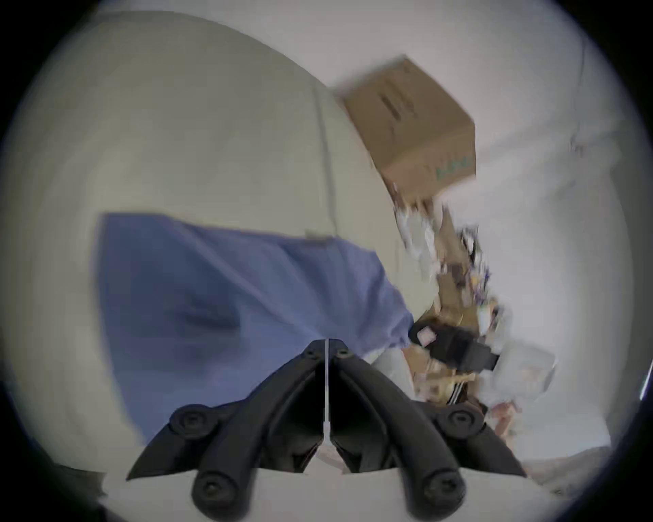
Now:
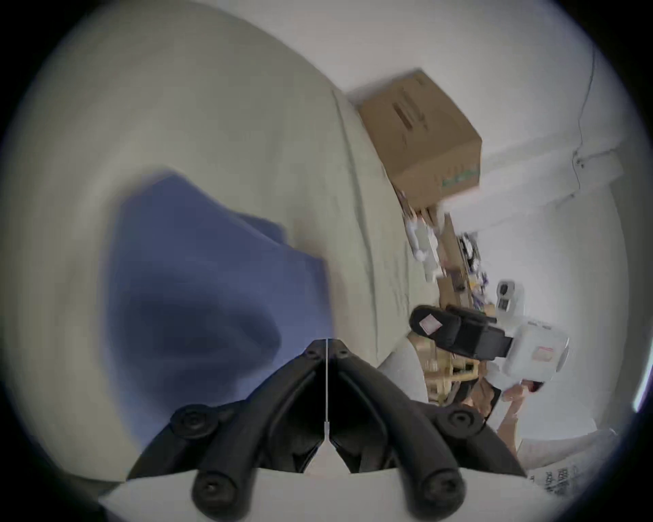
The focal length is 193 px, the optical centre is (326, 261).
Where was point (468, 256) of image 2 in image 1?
[469, 251]
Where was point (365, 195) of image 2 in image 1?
[343, 188]
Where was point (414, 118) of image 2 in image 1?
[401, 107]
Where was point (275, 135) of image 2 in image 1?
[225, 128]
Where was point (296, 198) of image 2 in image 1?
[241, 194]
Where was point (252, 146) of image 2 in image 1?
[192, 143]
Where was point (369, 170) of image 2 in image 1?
[351, 162]
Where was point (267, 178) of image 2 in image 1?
[204, 175]
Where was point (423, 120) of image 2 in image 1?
[411, 109]
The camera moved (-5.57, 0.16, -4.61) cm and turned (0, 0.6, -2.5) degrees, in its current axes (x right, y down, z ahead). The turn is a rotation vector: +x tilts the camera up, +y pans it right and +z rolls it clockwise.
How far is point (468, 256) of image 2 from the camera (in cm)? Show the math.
In image 1: (469, 251)
Lens distortion: too large to triangulate
Depth ~ 204.7 cm
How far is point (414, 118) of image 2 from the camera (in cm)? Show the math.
In image 1: (401, 107)
Lens distortion: too large to triangulate
Depth ~ 72.5 cm
